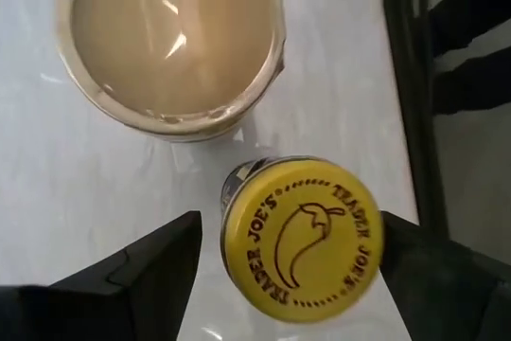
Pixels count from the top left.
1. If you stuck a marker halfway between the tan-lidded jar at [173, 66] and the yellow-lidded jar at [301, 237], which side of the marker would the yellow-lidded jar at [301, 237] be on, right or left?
Right
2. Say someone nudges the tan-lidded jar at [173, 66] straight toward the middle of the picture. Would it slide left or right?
Right
